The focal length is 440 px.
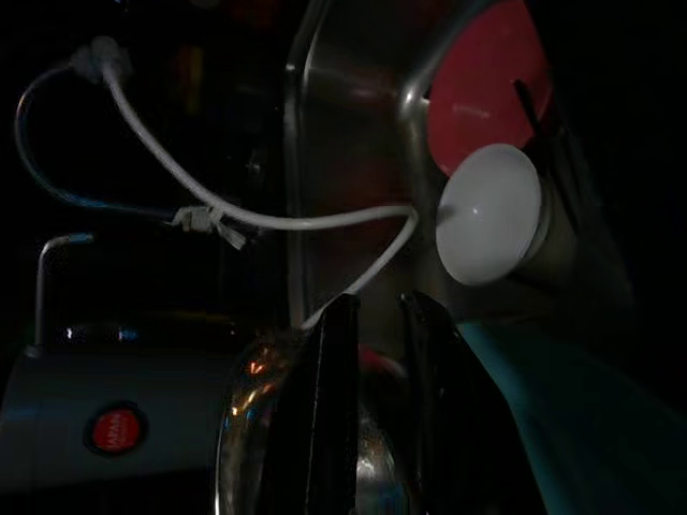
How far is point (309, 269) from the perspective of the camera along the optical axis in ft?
1.724

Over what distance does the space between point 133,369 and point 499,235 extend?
0.380 metres

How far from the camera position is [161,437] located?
37.9 centimetres

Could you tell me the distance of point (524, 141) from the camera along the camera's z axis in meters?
0.429

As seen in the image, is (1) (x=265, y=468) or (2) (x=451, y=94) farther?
(2) (x=451, y=94)

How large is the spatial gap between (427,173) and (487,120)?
13.0 centimetres

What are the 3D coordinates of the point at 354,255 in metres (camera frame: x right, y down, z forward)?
(0.014, 0.001, 0.547)

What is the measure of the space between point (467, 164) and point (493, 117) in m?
0.058

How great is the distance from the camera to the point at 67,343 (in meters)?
0.405

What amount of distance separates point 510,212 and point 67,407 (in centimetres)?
43.5

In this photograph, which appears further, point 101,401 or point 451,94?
point 451,94

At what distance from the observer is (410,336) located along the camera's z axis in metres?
0.093

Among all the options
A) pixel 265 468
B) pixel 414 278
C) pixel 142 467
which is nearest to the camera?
pixel 265 468

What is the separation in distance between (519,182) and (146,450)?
0.418 metres

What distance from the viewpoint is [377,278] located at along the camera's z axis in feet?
1.706

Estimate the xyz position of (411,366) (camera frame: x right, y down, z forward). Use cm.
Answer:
(1.4, 2.3, 9.0)

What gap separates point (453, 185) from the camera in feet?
1.666

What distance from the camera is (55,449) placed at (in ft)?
1.131

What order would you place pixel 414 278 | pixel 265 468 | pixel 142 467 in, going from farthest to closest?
1. pixel 414 278
2. pixel 142 467
3. pixel 265 468

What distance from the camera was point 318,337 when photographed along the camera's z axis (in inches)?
3.36

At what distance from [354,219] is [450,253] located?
0.483 ft

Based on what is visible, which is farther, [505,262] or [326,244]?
[326,244]

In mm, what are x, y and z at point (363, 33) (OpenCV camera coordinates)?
(26, -292, 569)
